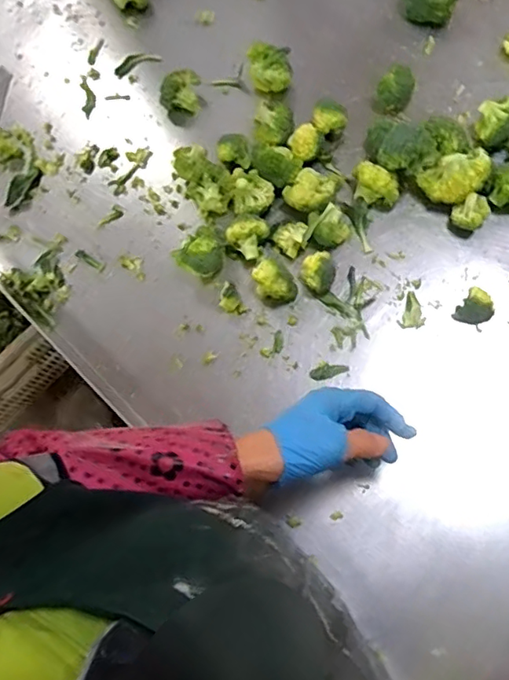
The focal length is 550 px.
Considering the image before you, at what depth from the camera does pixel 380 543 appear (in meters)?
0.521

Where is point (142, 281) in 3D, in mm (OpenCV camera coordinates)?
(-122, -65, 639)

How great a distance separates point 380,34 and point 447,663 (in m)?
0.721

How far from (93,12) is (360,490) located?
690 millimetres

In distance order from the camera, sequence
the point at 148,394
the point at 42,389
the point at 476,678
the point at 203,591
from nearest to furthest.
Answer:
the point at 203,591, the point at 476,678, the point at 148,394, the point at 42,389

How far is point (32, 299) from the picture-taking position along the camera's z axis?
64.4 cm

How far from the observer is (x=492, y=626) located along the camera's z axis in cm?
48.8

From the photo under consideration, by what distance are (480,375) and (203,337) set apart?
0.297 m

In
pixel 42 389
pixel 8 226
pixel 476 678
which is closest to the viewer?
pixel 476 678

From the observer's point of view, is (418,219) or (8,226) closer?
(418,219)

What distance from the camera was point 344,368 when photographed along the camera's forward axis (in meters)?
0.573

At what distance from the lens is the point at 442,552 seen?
0.509 meters

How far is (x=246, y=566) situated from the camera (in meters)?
0.279

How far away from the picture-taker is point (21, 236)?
686mm

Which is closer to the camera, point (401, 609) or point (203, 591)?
point (203, 591)

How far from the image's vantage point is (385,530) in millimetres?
524

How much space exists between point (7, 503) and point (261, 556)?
123 mm

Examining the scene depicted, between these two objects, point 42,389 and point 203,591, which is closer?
point 203,591

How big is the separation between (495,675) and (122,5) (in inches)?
34.07

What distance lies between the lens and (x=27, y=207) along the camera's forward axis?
2.261ft

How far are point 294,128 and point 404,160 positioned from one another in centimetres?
14.3

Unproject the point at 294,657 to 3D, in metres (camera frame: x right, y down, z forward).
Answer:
(0.019, 0.144, 0.251)

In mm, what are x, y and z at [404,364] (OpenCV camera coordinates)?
(158, 26, 565)
